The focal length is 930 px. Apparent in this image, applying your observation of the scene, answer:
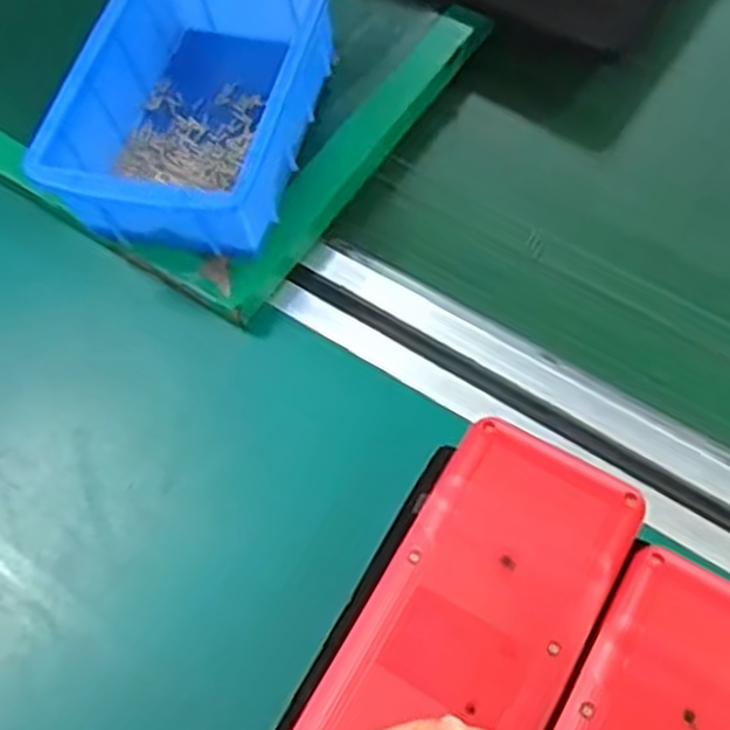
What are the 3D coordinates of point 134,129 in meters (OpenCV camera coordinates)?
(-0.110, -0.115, 0.457)

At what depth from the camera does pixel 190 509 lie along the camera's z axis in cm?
75.5

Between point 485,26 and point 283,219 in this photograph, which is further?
point 485,26

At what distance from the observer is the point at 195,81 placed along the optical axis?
476 mm

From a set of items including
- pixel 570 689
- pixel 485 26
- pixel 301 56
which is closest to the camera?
pixel 570 689

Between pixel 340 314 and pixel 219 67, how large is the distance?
0.475ft

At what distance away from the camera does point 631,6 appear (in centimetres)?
47.9

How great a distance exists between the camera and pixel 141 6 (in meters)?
0.45

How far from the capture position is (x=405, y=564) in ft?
0.97

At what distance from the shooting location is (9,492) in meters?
0.66

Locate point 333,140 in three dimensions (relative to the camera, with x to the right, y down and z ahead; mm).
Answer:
(-15, -109, 450)

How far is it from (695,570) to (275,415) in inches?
21.04

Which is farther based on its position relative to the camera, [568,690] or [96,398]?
[96,398]

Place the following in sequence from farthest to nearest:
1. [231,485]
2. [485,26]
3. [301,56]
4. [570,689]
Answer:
1. [231,485]
2. [485,26]
3. [301,56]
4. [570,689]

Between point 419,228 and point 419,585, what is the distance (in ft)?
0.71

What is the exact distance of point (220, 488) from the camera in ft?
2.51

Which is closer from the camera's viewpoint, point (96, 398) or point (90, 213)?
point (90, 213)

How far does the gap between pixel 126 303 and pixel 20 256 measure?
0.08m

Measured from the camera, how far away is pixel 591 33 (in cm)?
48.0

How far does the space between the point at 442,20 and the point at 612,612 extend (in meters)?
0.32

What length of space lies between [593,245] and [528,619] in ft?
0.73

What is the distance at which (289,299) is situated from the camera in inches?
17.50

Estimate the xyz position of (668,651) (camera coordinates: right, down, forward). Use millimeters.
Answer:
(87, 82, 267)
